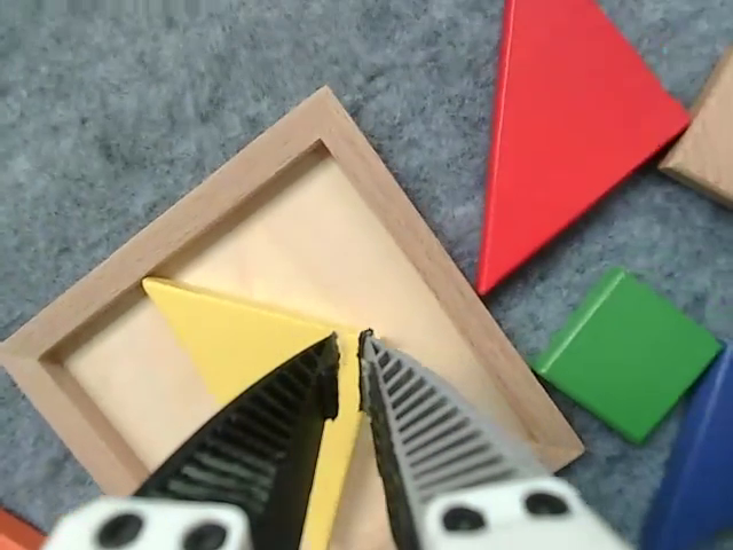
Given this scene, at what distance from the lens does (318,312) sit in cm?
14.9

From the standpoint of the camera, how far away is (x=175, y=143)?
0.15m

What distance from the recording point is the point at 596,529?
69 mm

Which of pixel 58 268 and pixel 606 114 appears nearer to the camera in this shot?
pixel 606 114

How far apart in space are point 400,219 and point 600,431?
3.34 inches

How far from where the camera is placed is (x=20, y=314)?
0.512 feet

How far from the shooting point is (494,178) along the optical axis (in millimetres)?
135

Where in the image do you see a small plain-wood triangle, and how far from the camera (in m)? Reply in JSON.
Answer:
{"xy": [710, 150], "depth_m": 0.130}

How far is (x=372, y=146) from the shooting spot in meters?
0.14

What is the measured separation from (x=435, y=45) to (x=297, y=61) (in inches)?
1.50

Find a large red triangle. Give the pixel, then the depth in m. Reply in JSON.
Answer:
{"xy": [561, 126], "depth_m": 0.132}

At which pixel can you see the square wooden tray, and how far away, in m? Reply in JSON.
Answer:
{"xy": [389, 218], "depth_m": 0.138}

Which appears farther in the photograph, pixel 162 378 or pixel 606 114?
pixel 162 378

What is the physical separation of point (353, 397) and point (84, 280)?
82 millimetres

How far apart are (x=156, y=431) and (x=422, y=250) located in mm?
96

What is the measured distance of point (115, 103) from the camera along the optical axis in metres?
0.15

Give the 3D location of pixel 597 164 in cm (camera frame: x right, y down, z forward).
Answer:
(5.9, -2.8, 13.3)

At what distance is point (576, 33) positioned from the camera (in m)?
0.13

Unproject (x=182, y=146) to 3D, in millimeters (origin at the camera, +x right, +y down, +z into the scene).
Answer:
(-52, -37, 148)

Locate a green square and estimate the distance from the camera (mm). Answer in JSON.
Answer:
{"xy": [624, 350], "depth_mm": 138}
